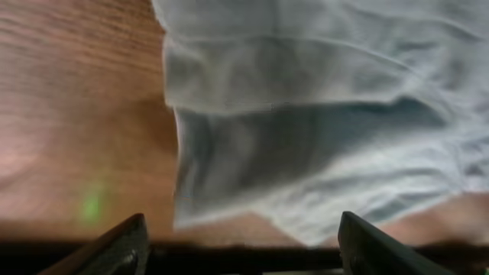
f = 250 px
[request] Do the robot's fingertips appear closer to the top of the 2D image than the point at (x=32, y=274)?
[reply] Yes.
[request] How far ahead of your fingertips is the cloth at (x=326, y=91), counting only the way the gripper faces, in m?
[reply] Roughly 0.022 m ahead of the tips.
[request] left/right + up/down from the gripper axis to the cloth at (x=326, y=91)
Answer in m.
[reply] Go 0.032 m right and 0.047 m up.
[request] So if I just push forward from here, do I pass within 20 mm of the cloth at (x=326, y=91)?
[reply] No
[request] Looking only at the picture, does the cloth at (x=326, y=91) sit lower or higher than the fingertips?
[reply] The cloth at (x=326, y=91) is higher in the picture.
